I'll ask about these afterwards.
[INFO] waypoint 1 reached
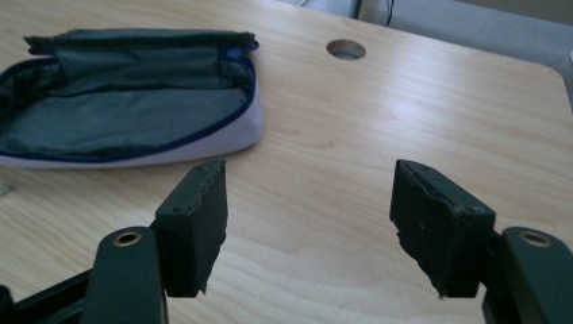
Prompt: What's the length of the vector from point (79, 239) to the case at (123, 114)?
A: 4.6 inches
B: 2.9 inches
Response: A

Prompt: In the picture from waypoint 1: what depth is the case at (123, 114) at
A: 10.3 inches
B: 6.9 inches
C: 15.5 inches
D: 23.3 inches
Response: A

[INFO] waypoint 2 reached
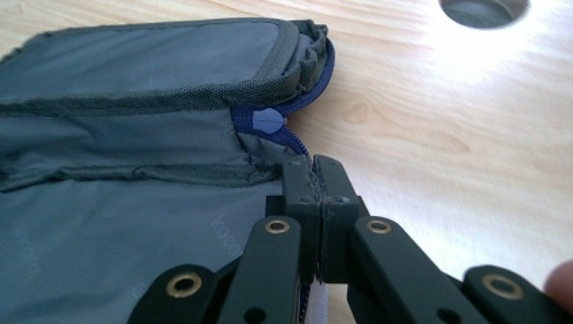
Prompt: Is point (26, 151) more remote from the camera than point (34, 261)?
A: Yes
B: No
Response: A

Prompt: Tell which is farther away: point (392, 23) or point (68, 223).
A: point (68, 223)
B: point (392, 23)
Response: B

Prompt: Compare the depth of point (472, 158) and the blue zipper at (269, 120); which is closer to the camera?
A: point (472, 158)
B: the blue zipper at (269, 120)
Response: B

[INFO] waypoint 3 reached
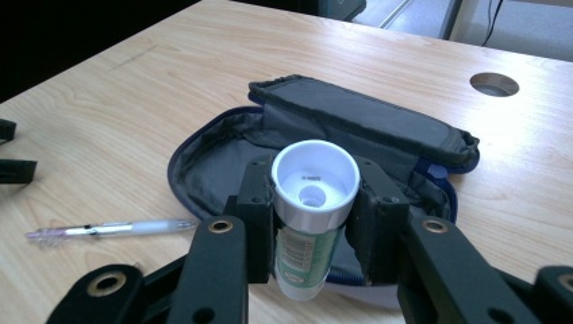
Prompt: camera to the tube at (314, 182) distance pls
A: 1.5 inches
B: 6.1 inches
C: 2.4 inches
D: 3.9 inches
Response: D

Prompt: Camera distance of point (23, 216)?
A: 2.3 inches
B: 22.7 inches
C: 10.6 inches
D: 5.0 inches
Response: C

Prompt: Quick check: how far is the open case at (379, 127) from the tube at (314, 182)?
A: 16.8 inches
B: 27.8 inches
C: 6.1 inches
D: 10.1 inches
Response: C

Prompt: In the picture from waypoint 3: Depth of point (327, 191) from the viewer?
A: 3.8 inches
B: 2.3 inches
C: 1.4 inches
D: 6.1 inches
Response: A

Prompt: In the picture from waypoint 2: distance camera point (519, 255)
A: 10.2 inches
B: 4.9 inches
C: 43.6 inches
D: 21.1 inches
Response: B

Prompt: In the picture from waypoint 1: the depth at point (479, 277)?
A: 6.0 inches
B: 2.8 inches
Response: B

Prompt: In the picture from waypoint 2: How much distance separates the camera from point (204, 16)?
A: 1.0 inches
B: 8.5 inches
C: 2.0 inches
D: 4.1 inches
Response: B

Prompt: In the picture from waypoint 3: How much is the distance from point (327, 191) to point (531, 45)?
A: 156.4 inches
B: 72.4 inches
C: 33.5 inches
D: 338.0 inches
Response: B

